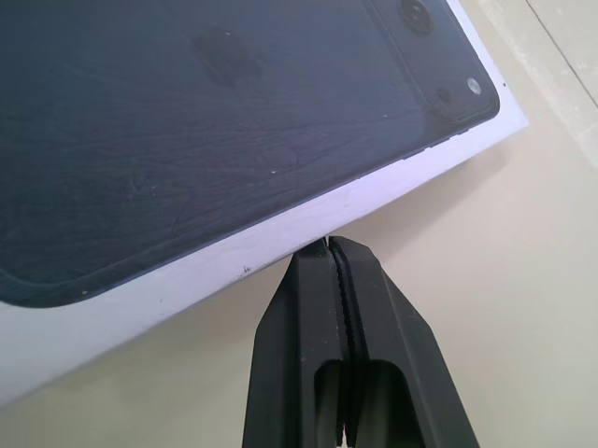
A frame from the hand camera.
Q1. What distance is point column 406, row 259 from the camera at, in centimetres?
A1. 15.6 cm

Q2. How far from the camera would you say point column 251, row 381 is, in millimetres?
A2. 60 mm

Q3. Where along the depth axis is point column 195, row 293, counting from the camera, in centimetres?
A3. 7.3 cm

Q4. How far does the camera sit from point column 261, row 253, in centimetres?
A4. 8.0 cm

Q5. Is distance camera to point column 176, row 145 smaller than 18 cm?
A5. yes

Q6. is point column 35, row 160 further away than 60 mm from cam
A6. yes

